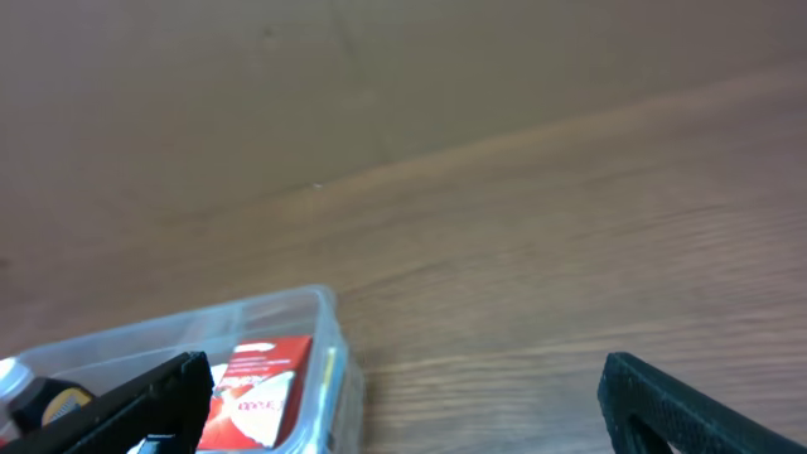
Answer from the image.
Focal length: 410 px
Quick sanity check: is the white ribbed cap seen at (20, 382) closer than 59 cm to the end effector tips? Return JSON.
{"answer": true}
